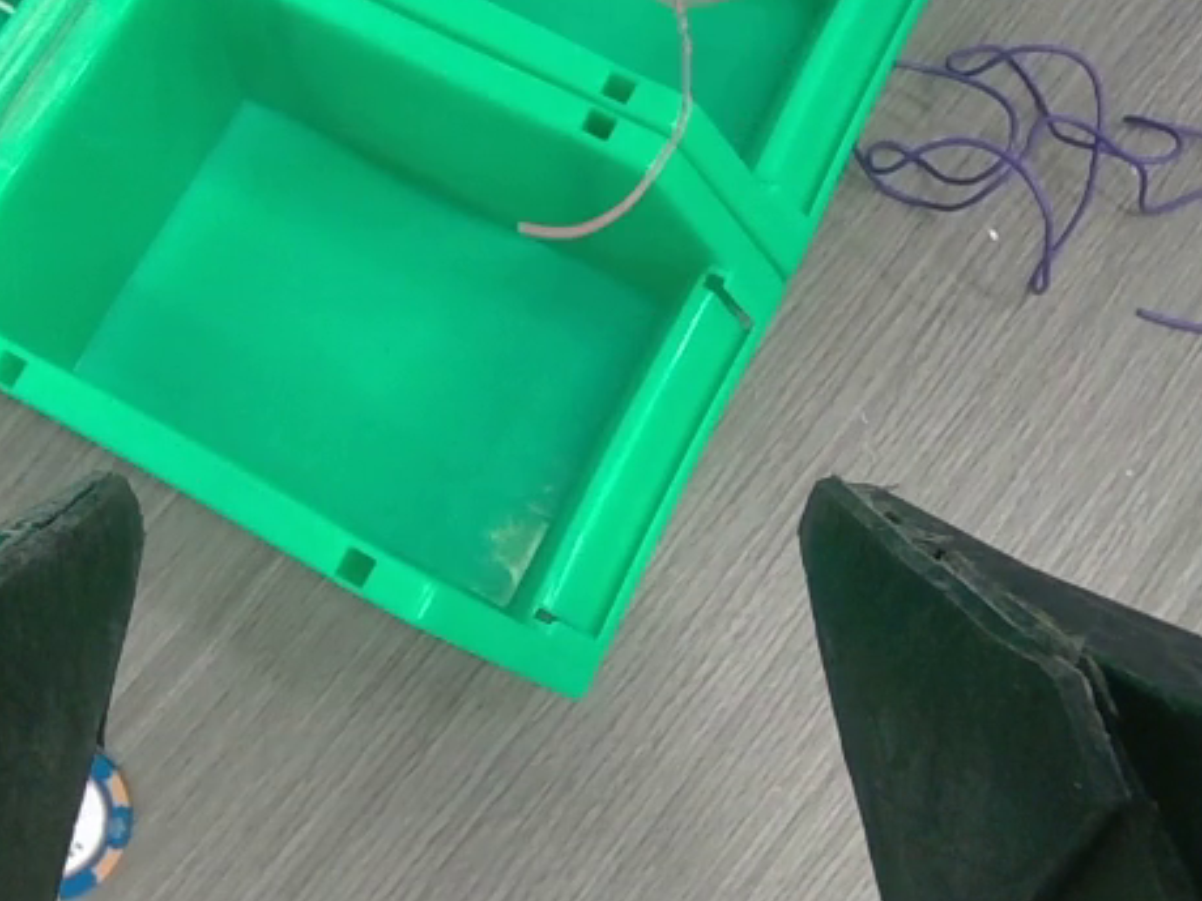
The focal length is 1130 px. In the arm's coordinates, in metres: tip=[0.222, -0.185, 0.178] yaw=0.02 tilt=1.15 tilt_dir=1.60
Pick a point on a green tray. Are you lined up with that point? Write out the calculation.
Green tray: at (228, 267)
Going straight down, the gripper lands at: (509, 587)
Gap right in the picture ≈ -0.082 m
Gap up in the picture ≈ 0.096 m
Picture right, in the arm's axes = (cos(yaw), sin(yaw)) = (cos(0.02), sin(0.02)) = (1.000, 0.020)
Picture up, in the arm's axes = (-sin(yaw), cos(yaw)) = (-0.020, 1.000)
Move = gap right × picture right + gap up × picture up = -0.082 × (1.000, 0.020) + 0.096 × (-0.020, 1.000) = (-0.084, 0.094) m
Goal = tip + move = (0.222, -0.185) + (-0.084, 0.094) = (0.138, -0.091) m
Distance to move = √((-0.084)² + 0.094²) = 0.126 m
Lined up (within 0.02 m)? 0.126 ≥ 0.02, so no
